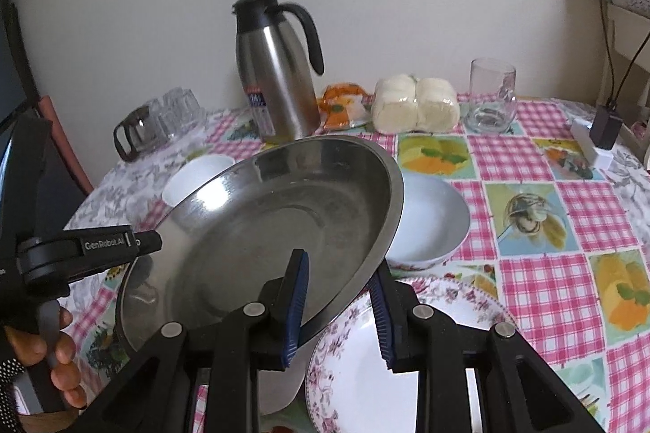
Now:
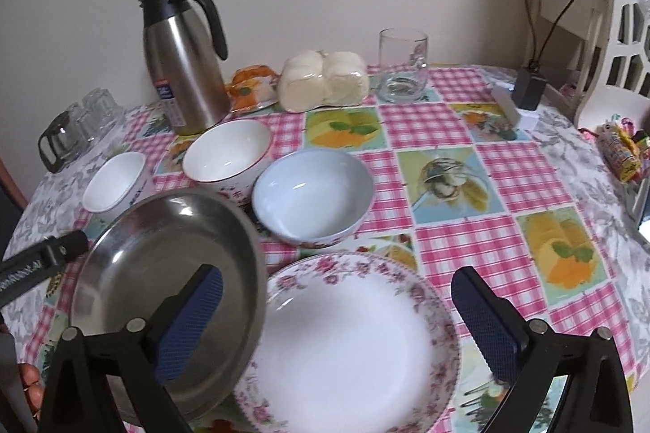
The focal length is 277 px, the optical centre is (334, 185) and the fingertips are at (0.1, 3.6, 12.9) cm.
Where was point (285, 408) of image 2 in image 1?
[352, 422]
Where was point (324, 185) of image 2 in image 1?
[420, 210]
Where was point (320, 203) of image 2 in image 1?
[416, 228]
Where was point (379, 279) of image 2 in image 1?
[465, 306]
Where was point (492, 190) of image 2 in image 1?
[569, 228]
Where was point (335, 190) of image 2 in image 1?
[430, 217]
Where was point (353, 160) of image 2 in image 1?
[449, 188]
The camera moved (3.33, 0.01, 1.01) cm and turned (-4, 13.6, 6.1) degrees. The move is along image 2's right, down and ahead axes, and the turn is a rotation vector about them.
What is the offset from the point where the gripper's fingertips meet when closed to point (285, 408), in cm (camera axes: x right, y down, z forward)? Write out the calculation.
Same point in image 1: (352, 422)
Lens distortion: too large to triangulate
Depth by eye ≈ 15.9 cm
Right of the camera ≈ -3.8 cm
Down from the camera ≈ 17.2 cm
Offset = (right, down, depth) − fingertips = (-3.8, 17.2, 15.9) − (0.1, 3.6, 12.9) = (-3.9, 13.6, 3.0) cm
Would closing now pinch that exact spot? no
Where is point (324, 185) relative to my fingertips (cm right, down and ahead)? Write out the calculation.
Same point in image 1: (420, 210)
Lens distortion: too large to triangulate
Depth by eye ≈ 29.5 cm
Right of the camera = (x − centre x) × depth ÷ focal length = (324 − 334) × 29.5 ÷ 277 = -1.1 cm
Down from the camera = (y − centre y) × depth ÷ focal length = (185 − 185) × 29.5 ÷ 277 = 0.0 cm
Offset = (right, down, depth) − fingertips = (-1.1, 0.0, 29.5) − (0.1, 3.6, 12.9) = (-1.2, -3.6, 16.6) cm
Would closing now pinch that exact spot? no
